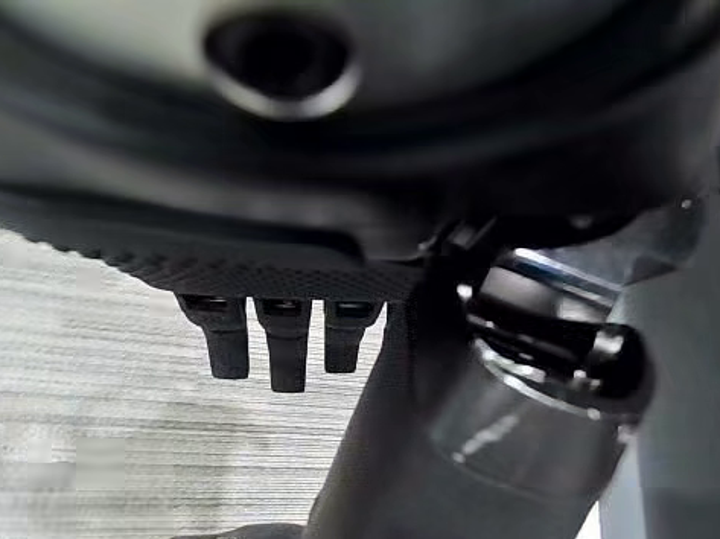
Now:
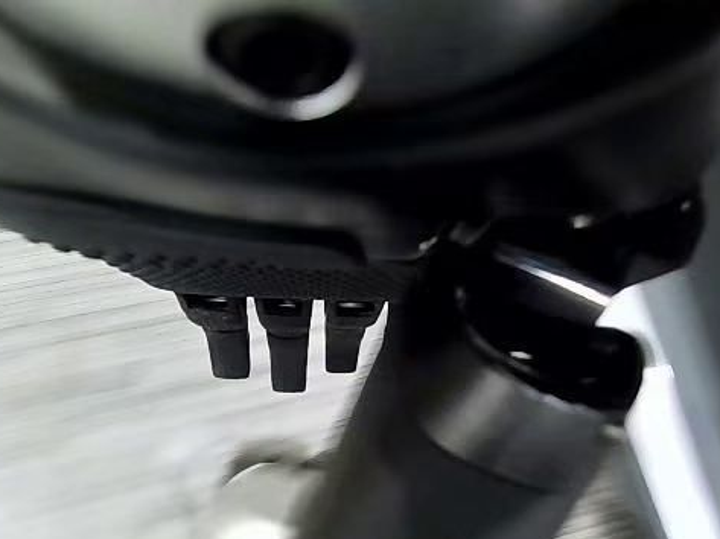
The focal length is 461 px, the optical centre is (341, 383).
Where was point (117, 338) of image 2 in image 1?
[48, 443]
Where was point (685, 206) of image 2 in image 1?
on the gripper
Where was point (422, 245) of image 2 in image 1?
on the gripper
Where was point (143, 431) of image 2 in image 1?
out of view
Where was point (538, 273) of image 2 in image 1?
moved
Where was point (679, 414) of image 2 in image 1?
out of view
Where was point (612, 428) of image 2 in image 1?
on the gripper
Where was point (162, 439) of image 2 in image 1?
out of view
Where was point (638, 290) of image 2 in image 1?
out of view
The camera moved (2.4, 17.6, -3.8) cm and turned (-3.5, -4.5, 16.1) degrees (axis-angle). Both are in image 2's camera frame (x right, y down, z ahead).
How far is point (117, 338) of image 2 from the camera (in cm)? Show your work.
Same point in image 1: (48, 443)
Lens distortion: small
Corrected for the turn = (48, 443) rotated by (3.5, 4.5, -16.1) degrees = (121, 483)
Disparity in y = 483 − 338 = 145 px
Pixels from centre = 483 − 383 = 100 px
Depth = (focal length × move down − pixels from centre × move ahead) ÷ disparity = (461 × 17.6 − 100 × (-3.8)) ÷ 145 = (8113.6 − (-380)) ÷ 145 = 8493.6 ÷ 145 = 58.6 cm
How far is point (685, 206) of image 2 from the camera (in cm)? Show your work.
Same point in image 1: it moves with the camera, so can't triangulate
Depth by eye ≈ 5.8 cm
